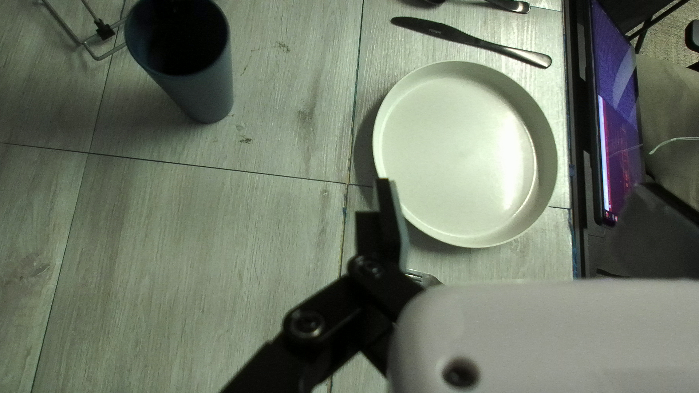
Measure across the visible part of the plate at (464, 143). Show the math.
Real size ~ 25.1 cm
Opposite edges: (414, 71), (519, 235)
Apparent size = sqrt((519 - 414)**2 + (235 - 71)**2) = 195 px
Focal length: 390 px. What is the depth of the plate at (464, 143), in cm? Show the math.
Depth = focal length * real size / apparent size = 390 * 25.1 / 195 = 50.2 cm
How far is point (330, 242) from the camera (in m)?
0.479
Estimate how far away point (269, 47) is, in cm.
52.3
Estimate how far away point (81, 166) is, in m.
0.459
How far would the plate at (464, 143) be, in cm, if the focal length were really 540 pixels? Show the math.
Depth = focal length * real size / apparent size = 540 * 25.1 / 195 = 69.5 cm
